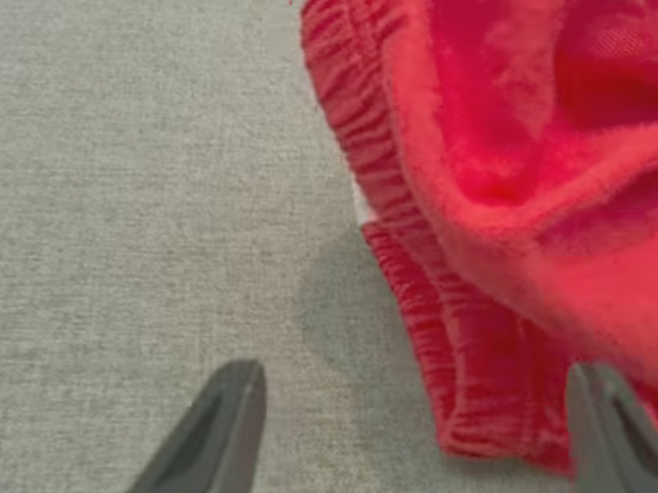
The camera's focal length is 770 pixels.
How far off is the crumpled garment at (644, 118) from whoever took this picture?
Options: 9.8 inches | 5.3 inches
5.3 inches
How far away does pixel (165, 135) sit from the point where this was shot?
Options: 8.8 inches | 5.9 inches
8.8 inches
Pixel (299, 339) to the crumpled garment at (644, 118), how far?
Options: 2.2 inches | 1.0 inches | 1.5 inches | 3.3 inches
3.3 inches
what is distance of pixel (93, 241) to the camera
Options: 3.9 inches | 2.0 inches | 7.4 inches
7.4 inches
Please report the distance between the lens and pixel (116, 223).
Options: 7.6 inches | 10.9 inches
7.6 inches
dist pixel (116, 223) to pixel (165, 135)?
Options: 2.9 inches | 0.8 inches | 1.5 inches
1.5 inches
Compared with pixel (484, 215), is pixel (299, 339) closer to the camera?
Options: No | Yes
No
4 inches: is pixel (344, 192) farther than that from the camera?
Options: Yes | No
Yes
